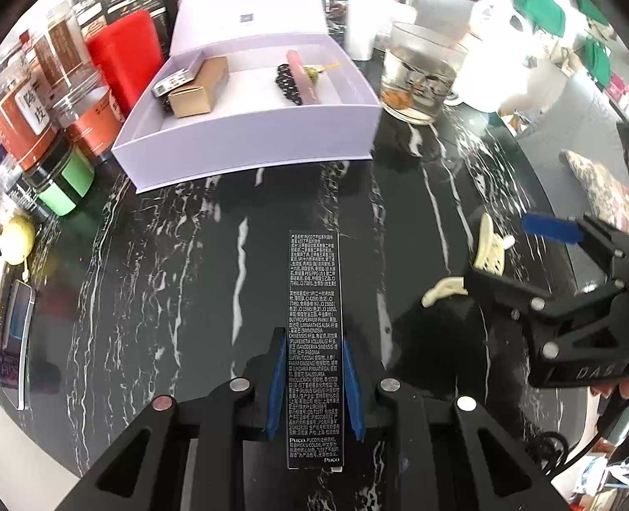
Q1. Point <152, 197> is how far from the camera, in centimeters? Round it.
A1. 19

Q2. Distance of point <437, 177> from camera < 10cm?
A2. no

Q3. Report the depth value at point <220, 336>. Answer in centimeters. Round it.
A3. 15

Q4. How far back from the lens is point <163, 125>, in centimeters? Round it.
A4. 24

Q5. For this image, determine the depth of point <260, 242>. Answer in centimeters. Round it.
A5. 18

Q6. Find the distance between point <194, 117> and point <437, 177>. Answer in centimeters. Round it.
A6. 27

